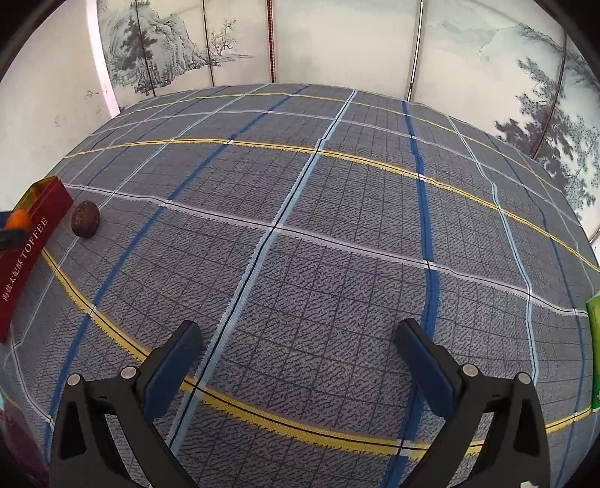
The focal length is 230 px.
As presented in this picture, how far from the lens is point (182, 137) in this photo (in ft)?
0.848

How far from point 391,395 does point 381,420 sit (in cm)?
1.4

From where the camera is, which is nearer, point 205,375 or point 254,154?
point 205,375

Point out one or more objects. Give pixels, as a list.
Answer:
- red box (29,246)

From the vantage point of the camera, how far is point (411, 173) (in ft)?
0.643

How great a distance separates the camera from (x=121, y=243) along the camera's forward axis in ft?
0.486

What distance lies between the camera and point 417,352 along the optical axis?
0.084 meters

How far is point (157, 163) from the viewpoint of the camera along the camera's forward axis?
0.220 metres

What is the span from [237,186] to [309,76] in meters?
0.744

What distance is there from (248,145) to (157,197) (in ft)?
0.364

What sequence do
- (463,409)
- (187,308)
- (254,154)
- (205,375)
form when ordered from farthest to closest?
(254,154) → (187,308) → (205,375) → (463,409)

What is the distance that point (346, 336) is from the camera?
11.0cm

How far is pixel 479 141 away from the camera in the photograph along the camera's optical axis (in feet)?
0.943

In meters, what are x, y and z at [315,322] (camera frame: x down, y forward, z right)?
(0.035, 0.115, 0.008)

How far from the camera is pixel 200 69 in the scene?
0.835 metres

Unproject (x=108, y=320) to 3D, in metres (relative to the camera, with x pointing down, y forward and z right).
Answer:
(0.043, 0.110, -0.127)

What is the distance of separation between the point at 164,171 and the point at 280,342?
0.214 m

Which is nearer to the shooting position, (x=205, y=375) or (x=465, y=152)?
(x=205, y=375)
